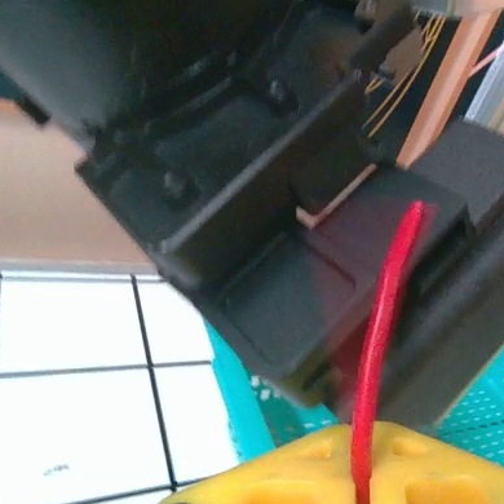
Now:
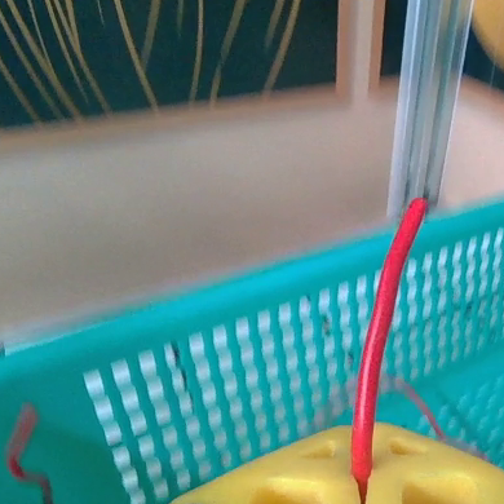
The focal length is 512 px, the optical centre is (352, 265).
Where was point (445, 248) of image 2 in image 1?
hidden
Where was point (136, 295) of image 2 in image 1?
hidden
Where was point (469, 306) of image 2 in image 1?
hidden
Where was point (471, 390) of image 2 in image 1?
hidden
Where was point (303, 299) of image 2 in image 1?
hidden
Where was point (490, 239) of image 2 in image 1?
hidden
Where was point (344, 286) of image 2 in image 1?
hidden
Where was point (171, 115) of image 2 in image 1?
hidden
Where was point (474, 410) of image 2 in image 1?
hidden
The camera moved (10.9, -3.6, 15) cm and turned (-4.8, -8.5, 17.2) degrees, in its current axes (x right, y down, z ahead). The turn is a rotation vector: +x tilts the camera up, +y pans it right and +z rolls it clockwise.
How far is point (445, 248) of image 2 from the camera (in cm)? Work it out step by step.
In image 1: hidden, so can't triangulate
Estimated depth ≈ 27.9 cm
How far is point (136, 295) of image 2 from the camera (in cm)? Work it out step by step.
In image 1: hidden, so can't triangulate
Estimated depth ≈ 44.1 cm
